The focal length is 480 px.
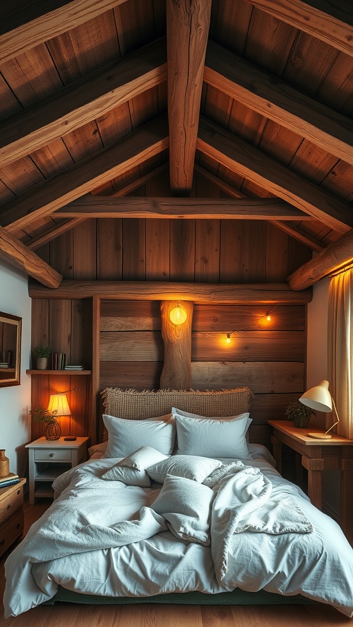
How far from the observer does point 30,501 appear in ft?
14.5

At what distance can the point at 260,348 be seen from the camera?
4.93m

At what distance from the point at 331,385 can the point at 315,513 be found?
1321 millimetres

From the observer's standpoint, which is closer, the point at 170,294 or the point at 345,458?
the point at 345,458

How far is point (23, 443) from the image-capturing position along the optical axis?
462cm

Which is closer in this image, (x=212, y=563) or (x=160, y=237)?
(x=212, y=563)

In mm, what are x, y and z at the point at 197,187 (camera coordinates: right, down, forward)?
(211, -1302, 4941)

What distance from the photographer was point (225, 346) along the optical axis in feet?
16.1

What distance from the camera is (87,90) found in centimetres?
274

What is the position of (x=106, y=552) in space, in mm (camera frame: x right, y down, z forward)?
(-376, 1292, 2594)

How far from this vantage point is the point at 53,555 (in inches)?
100.0

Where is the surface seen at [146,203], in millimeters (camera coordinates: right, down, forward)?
(-232, -858, 3746)

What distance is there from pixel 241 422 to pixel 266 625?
1.87 m

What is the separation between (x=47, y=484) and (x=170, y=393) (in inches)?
60.3

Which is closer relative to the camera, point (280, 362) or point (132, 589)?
point (132, 589)

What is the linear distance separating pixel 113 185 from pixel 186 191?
76cm

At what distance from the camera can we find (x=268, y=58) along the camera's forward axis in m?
2.69

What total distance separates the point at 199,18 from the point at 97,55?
0.81m

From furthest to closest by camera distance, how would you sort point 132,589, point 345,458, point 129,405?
point 129,405 → point 345,458 → point 132,589

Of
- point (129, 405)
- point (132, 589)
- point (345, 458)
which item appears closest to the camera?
point (132, 589)

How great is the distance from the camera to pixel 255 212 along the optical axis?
3750mm

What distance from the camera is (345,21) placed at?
2.02m

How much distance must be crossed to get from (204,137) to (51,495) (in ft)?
11.1
